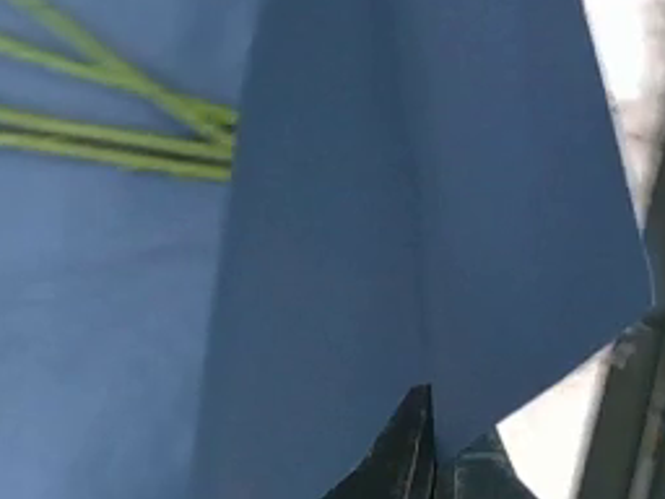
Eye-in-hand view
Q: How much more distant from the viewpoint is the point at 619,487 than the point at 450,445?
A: 12.3 inches.
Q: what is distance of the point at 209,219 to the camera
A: 15.7 inches.
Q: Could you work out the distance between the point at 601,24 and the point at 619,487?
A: 7.8 inches.
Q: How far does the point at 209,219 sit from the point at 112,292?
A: 1.7 inches.
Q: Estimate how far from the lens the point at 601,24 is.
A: 16.4 inches.
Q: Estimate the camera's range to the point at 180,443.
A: 15.8 inches.
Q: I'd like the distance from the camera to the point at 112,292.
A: 15.5 inches.
